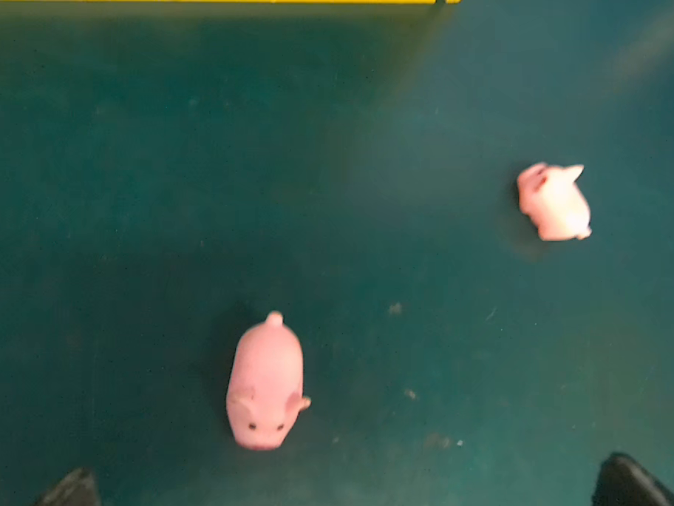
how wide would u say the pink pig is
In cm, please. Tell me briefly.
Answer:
roughly 3.0 cm
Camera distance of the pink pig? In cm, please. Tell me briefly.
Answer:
Approximately 19.7 cm.
